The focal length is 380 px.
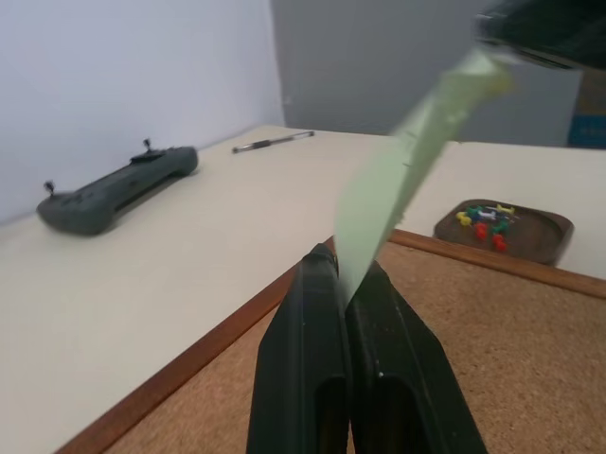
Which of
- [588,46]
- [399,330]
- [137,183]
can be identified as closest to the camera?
[399,330]

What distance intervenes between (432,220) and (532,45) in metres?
0.254

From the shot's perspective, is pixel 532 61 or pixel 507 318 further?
pixel 507 318

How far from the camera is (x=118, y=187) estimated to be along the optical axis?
0.432 metres

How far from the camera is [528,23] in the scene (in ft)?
0.318

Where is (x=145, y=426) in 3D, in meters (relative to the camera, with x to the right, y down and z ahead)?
(-0.076, 0.095, 0.176)

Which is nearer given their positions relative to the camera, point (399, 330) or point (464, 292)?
point (399, 330)

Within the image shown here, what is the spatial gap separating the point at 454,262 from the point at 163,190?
1.269 feet

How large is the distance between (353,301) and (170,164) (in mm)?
489

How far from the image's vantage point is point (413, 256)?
278mm

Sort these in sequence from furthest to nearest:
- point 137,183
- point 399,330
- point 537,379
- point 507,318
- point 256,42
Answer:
point 256,42, point 137,183, point 507,318, point 537,379, point 399,330

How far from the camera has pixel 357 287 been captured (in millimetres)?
73

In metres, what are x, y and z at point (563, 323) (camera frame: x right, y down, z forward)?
(0.144, 0.052, 0.203)

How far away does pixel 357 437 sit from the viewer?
6.2 cm

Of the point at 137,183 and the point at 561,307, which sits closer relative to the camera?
the point at 561,307

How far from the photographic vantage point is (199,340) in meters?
0.221

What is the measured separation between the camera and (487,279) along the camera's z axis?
0.801 feet

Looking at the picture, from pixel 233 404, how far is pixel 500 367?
0.437ft

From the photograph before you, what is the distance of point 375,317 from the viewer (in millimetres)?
66

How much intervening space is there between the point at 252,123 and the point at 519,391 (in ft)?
2.226

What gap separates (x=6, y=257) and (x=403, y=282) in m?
0.395

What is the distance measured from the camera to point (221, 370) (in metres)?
0.201

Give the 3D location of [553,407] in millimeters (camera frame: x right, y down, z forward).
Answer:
(110, 79, 162)
